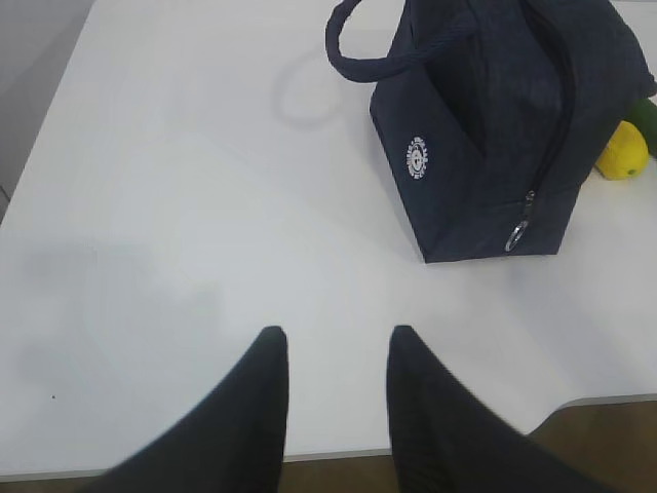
Question: How far ahead of the fingertips is the small round white emblem, measured along the gripper's pointing direction? [inches] Round it.
Answer: around 12 inches

Question: Is the small round white emblem left or right of the robot hand?
Answer: right

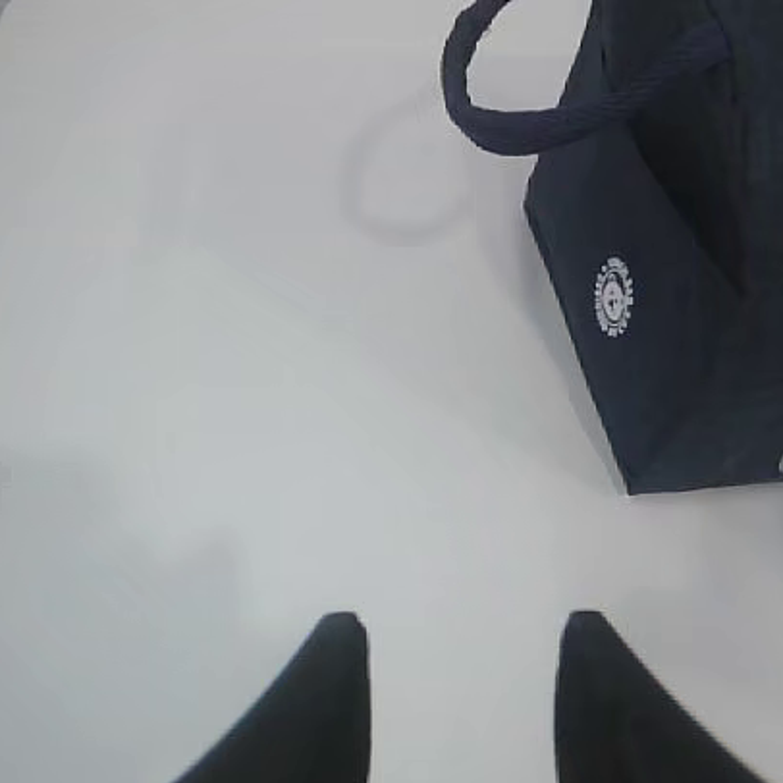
Question: How far ahead of the fingertips is the lunch bag near column 755, row 232, measured along the gripper's pointing direction? [inches] Round it.
Answer: around 8 inches

Question: Is the lunch bag near column 755, row 232 left or right of the robot hand?
Answer: right

